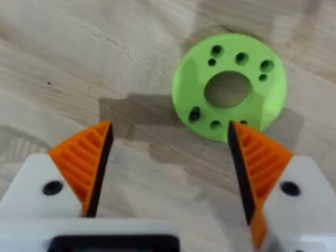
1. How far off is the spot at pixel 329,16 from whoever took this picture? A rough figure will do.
It's 19cm away.
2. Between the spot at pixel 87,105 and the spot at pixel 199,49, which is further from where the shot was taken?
The spot at pixel 87,105 is the more distant one.
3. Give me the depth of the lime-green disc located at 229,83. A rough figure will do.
Close to 22cm.
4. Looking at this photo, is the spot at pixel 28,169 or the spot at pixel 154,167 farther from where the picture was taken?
That would be the spot at pixel 154,167.
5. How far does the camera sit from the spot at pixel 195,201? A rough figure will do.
I'd say 27cm.
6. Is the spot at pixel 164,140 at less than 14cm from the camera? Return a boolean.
false
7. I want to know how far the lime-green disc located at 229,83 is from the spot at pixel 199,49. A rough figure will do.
Best guess: 4cm.
